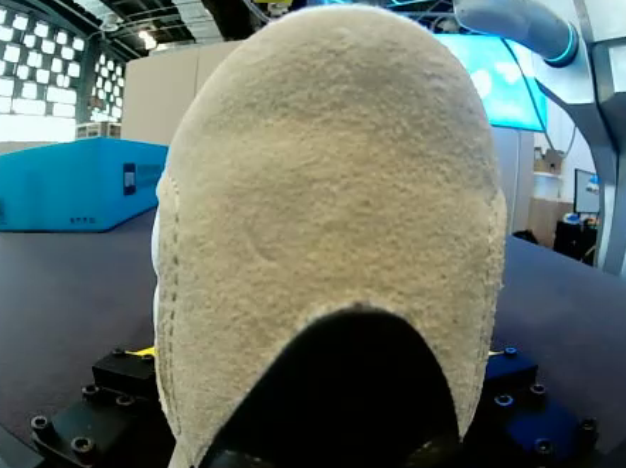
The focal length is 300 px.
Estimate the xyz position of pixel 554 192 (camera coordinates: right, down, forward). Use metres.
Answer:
(2.421, -0.391, 2.267)

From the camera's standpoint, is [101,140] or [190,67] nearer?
[101,140]

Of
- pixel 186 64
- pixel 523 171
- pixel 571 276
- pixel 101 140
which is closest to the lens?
pixel 571 276

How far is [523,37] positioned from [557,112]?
9.269ft

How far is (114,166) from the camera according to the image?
0.387 meters

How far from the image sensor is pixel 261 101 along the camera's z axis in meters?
0.051

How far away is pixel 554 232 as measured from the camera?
6.855ft

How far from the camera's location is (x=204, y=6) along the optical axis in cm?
381.5

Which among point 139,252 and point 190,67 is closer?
point 139,252

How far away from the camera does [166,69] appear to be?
6.770ft

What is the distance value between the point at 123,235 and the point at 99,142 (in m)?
0.141

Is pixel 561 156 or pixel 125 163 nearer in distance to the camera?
pixel 125 163

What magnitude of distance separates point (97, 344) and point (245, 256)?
15.1 cm

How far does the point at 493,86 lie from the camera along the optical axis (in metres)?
1.456

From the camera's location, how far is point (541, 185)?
7.600 feet

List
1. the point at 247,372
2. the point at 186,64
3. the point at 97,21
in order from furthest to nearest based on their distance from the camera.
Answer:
the point at 97,21 > the point at 186,64 > the point at 247,372

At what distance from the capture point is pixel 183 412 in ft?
0.172

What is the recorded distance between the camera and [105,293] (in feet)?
0.634

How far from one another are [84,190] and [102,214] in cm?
4.8

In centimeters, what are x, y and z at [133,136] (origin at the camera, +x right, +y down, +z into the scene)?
(-159.2, -85.3, 221.3)

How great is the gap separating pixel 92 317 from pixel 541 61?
34.68 inches

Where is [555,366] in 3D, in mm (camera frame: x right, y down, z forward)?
(137, 77, 115)

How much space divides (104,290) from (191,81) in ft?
8.043
